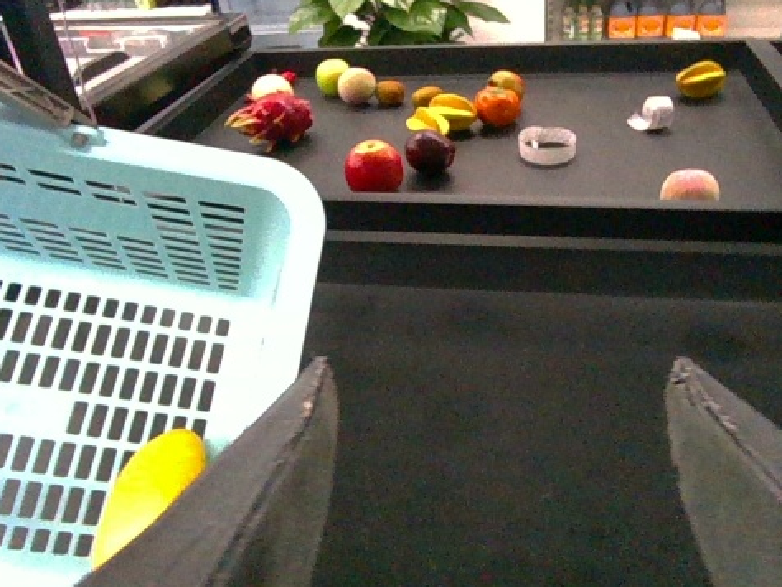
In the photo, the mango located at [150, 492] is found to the left of the gripper.
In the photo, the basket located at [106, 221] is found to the left of the gripper.
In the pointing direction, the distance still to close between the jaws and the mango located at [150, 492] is 7.2 in.
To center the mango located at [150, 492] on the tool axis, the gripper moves 7.0 in left and 10.4 in down.
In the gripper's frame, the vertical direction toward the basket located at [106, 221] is down.
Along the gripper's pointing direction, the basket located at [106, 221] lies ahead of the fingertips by 10.9 in.
